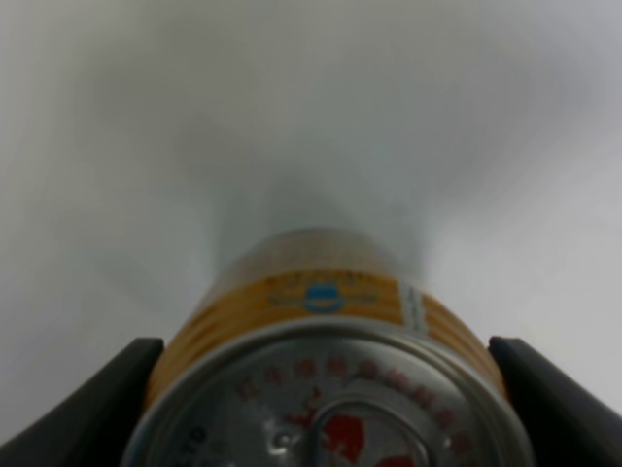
Tell me the distance between the camera and the spot at pixel (147, 348).
~11 cm

The spot at pixel (29, 452) and the spot at pixel (484, 97): which is further from the camera?
The spot at pixel (484, 97)

For this image, determine the depth of the spot at pixel (589, 364).
~19 cm

Tell me how far into the scene the spot at pixel (400, 98) sits, measured from the camera.
~18 cm

What is the depth value of the spot at pixel (111, 226)?
~19 cm

Find the real distance, not the image one, between the spot at pixel (147, 348) and the spot at pixel (111, 226).
~9 cm

